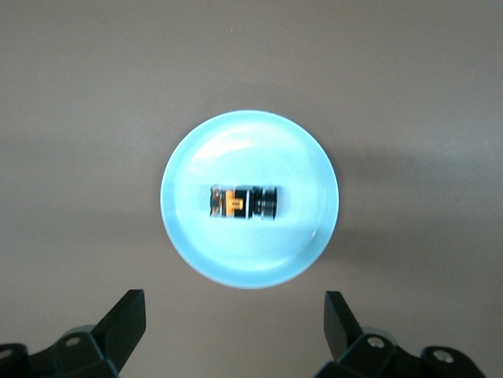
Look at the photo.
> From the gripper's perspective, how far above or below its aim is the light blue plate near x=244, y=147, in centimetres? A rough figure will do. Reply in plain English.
Viewed through the wrist-mounted camera, the light blue plate is displaced vertically from the gripper's boresight by 9 centimetres up.
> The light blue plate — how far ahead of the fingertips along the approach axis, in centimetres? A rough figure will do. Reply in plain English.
The axial distance from the jaws to the light blue plate is 16 centimetres.
